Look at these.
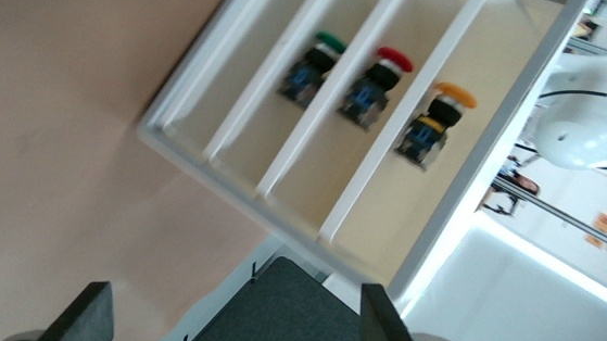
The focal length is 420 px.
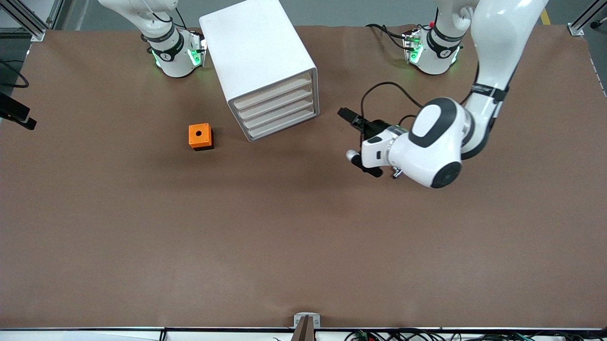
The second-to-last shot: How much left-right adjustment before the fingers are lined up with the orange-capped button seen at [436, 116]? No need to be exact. 7 inches to the right or so.
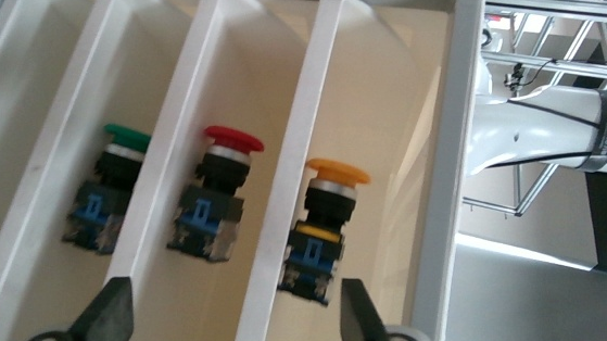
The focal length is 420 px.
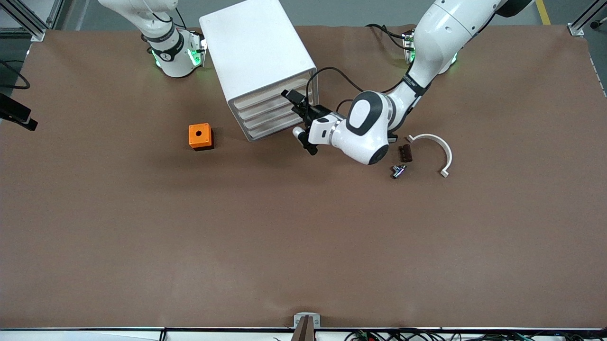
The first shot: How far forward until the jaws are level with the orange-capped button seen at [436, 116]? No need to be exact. Something like 9 inches.
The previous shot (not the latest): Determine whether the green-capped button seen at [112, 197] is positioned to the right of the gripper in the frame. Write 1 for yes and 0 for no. 0
